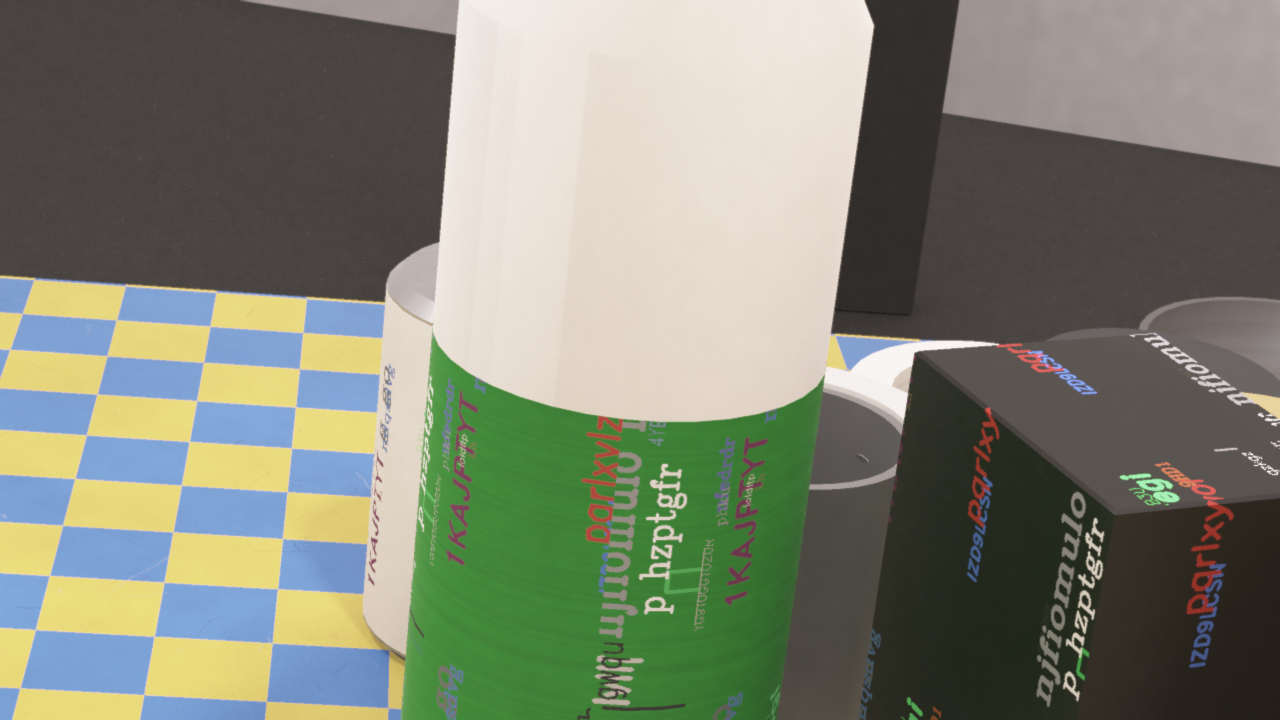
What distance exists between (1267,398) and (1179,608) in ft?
0.495

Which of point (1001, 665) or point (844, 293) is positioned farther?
point (844, 293)

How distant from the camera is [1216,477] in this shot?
1.935ft

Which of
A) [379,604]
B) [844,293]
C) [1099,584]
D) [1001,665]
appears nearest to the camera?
[1099,584]

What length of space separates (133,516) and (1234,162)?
3.581 m

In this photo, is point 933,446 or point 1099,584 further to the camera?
point 933,446

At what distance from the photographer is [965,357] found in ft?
2.093

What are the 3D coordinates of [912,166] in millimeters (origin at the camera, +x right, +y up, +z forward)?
(333, 237, 3443)

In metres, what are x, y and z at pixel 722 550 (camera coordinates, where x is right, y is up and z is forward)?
(0.018, -0.041, 0.605)

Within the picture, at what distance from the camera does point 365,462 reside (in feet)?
3.013

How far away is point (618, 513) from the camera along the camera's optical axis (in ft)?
1.949

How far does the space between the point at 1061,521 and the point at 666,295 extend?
0.314ft

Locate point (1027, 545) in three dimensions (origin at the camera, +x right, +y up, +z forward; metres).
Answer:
(0.083, -0.040, 0.600)

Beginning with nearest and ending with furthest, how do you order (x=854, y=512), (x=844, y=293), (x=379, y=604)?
(x=854, y=512)
(x=379, y=604)
(x=844, y=293)

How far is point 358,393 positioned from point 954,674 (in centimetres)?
38.1

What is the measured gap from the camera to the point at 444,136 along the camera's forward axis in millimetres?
3991

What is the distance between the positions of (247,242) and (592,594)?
2967 mm

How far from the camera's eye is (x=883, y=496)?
72.3 centimetres

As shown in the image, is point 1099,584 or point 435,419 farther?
point 435,419

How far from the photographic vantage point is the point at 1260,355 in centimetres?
106.1

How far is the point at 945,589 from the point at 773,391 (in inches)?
2.79

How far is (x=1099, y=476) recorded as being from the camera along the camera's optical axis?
58.4cm

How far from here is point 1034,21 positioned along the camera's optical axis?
427.0 cm
